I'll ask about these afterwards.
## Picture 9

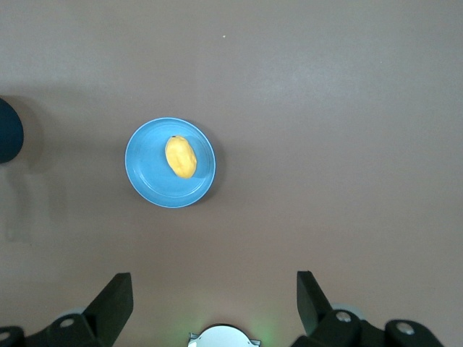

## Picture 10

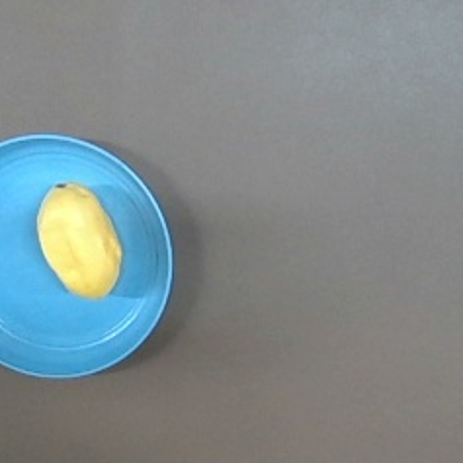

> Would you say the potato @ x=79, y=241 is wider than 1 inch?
yes
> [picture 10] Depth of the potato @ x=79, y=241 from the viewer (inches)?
21.7
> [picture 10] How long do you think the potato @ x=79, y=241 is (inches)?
3.5
